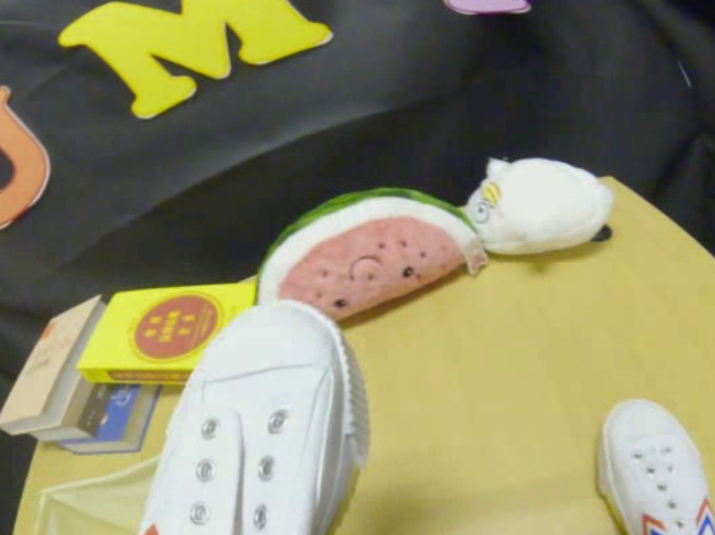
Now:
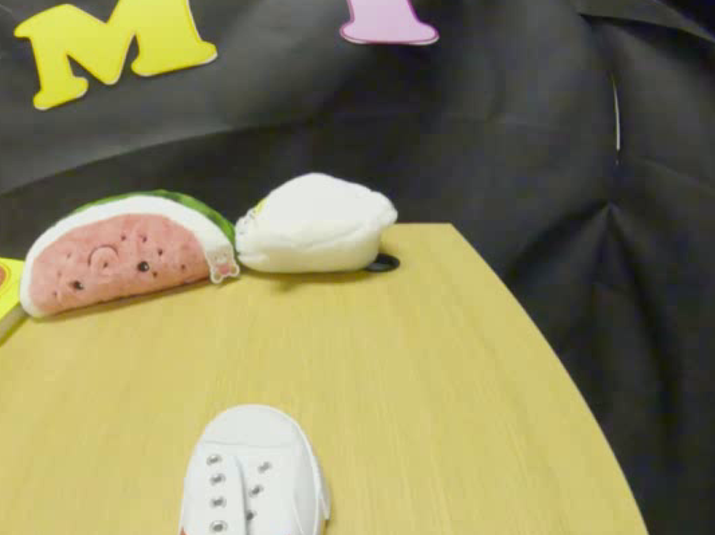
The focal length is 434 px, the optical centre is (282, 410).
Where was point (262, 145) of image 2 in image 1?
[415, 122]
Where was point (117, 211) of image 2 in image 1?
[358, 218]
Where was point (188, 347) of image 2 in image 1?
[506, 346]
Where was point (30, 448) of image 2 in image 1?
[416, 480]
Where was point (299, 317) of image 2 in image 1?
[571, 297]
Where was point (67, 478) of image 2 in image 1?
[488, 497]
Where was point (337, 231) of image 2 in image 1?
[584, 213]
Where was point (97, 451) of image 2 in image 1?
[500, 465]
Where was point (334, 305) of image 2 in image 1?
[596, 285]
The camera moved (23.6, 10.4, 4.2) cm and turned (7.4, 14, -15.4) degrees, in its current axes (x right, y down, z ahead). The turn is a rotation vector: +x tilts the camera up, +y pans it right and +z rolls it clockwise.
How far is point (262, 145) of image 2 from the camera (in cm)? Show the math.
Match in image 1: (415, 122)
Lens distortion: too large to triangulate
Depth: about 59.6 cm
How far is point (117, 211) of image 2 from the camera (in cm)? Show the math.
Match in image 1: (358, 218)
Lens distortion: too large to triangulate
Depth: about 45.3 cm
